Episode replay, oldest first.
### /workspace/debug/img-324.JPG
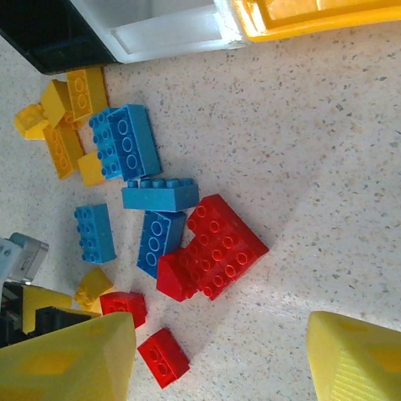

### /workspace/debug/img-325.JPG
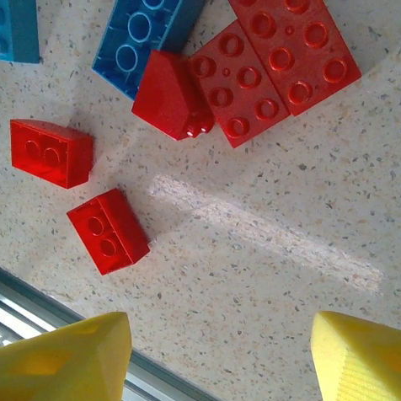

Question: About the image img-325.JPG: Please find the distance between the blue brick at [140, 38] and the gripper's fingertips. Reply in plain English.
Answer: 13.9 centimeters in a straight line.

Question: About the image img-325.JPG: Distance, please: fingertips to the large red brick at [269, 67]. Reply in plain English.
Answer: Around 10.9 centimeters to the large red brick at [269, 67].

